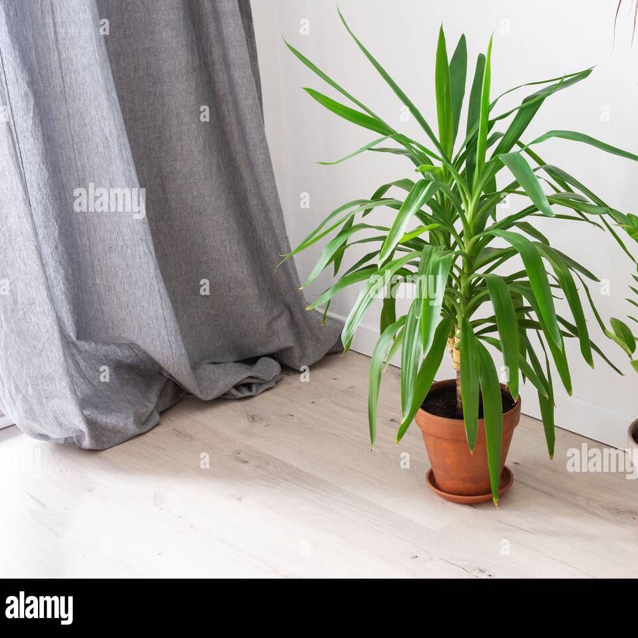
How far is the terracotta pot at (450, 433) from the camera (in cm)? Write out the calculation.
Endpoints: (454, 379), (454, 495)
True span ≈ 27.0 cm
Span in pixels = 495 - 379 = 116 px
Focal length ≈ 810 px
Distance from the camera = focal length * true span / span in pixels = 810 * 27.0 / 116 = 188.5 cm
